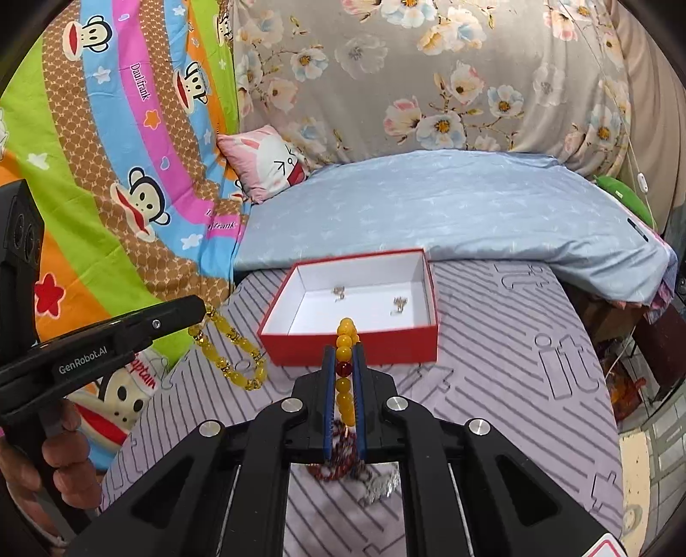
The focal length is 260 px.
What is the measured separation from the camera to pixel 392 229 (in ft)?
1.874

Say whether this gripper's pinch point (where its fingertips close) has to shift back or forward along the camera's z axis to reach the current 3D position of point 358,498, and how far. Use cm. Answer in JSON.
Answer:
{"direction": "forward", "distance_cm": 7.3}

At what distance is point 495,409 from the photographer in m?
0.240

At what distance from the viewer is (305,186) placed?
41.45 inches

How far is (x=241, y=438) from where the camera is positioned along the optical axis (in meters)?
0.067

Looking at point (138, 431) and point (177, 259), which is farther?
point (177, 259)

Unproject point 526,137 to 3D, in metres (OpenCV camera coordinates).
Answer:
(0.811, -0.673, 0.832)

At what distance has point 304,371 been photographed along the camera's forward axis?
353 mm

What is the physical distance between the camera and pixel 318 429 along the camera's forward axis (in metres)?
0.071

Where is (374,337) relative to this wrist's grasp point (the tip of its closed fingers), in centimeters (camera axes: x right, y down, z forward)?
(3.4, 2.0, 17.2)

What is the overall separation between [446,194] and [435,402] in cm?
61.1

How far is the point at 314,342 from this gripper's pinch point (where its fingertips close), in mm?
197

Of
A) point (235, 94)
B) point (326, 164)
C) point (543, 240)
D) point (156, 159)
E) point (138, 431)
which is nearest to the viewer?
point (138, 431)

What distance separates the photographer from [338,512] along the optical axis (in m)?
0.192

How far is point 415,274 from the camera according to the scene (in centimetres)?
45.4

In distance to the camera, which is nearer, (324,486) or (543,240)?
(324,486)

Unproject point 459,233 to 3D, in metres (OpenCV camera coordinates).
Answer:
(0.234, -0.112, 0.500)

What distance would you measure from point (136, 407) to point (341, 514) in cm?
37.8

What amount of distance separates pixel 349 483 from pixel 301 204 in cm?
81.3

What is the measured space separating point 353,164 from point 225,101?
66.3 centimetres

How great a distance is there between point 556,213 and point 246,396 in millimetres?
790

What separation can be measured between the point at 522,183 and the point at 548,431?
830 millimetres

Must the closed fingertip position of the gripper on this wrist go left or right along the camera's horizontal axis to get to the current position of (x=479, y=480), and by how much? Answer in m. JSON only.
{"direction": "right", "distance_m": 0.033}

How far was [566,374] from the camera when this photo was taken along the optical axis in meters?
0.234

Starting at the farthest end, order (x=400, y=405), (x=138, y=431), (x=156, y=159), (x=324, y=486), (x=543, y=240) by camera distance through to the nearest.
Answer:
(x=156, y=159) > (x=543, y=240) > (x=138, y=431) > (x=324, y=486) > (x=400, y=405)

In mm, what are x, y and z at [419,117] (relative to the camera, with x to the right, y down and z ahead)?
(325, -746, 956)

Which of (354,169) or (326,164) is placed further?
(326,164)
